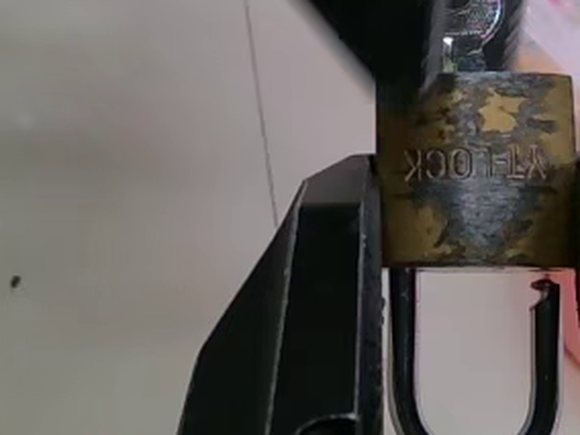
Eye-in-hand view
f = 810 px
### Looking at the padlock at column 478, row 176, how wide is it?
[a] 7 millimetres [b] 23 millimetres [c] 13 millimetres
[b]

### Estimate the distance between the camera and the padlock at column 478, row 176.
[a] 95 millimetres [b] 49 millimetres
[a]

